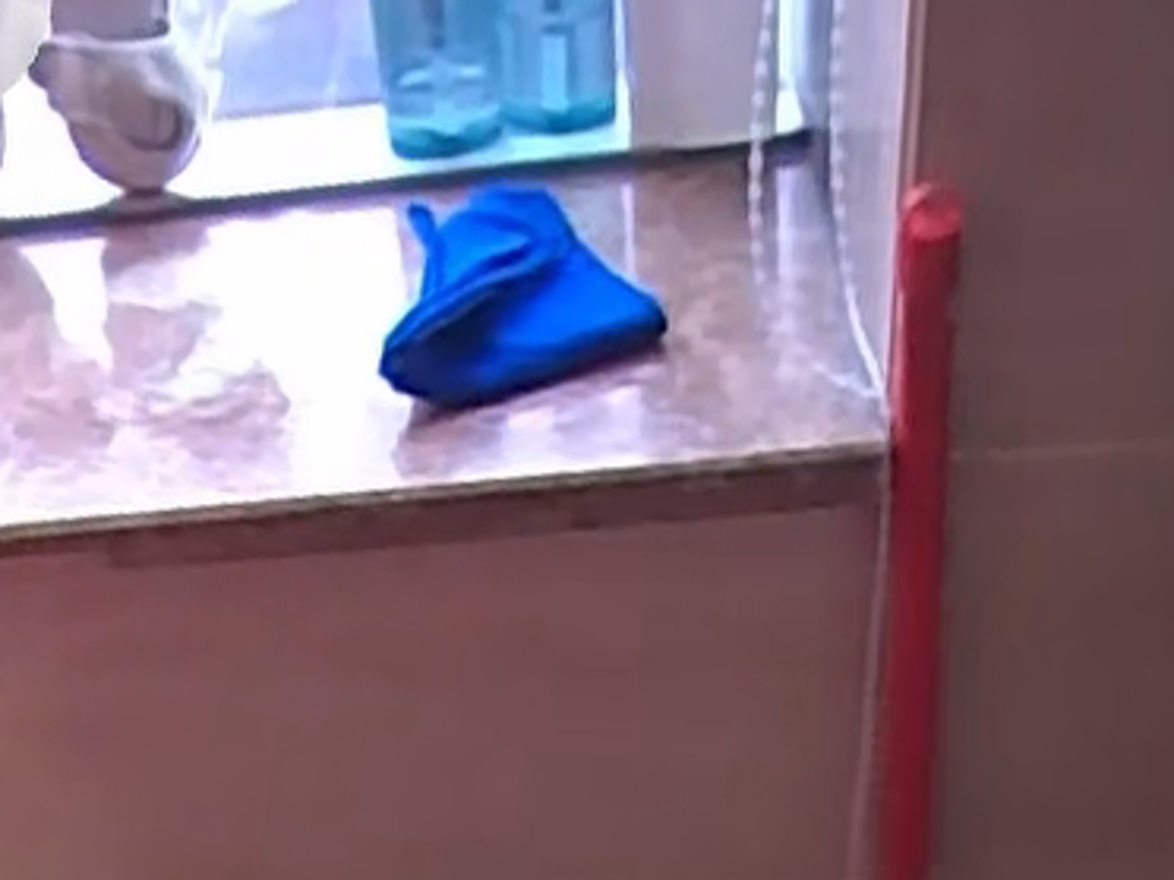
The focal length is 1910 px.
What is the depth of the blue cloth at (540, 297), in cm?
85.2
